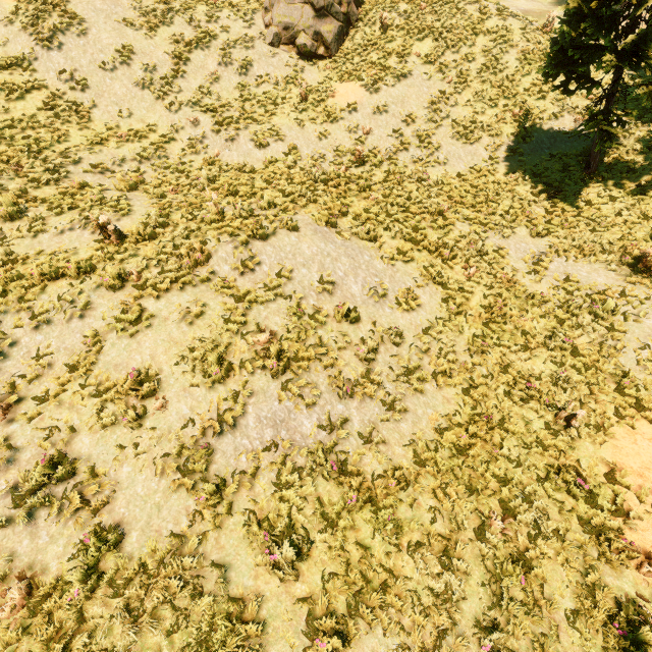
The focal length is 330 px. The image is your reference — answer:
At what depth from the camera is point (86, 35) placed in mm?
13359

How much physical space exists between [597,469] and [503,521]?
2773 millimetres

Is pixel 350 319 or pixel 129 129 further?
pixel 129 129

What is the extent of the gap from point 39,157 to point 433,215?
13.6 metres

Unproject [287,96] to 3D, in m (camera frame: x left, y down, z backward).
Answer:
(1.73, -10.41, -14.77)

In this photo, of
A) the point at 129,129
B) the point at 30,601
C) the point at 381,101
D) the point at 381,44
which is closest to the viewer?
the point at 30,601

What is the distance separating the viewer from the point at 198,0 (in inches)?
623

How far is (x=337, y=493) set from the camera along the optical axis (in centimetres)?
589

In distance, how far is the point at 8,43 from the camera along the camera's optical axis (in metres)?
12.9

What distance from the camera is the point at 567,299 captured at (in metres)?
9.82

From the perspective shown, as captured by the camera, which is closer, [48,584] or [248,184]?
[48,584]

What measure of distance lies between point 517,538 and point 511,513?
0.39 metres

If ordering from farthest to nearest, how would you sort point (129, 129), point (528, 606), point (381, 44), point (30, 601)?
point (381, 44), point (129, 129), point (528, 606), point (30, 601)

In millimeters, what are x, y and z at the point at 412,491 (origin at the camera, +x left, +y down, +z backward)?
(-1631, 3136, -6176)

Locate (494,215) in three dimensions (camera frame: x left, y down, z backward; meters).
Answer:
(-6.43, -4.21, -12.43)

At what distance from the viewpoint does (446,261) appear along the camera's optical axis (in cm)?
1048

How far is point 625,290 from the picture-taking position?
9.66 meters

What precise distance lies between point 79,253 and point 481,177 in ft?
47.7

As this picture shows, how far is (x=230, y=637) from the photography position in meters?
4.29

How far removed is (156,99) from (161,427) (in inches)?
552

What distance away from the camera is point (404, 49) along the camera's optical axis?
15.5m

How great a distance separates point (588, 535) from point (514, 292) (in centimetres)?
641

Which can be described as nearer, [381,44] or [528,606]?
[528,606]
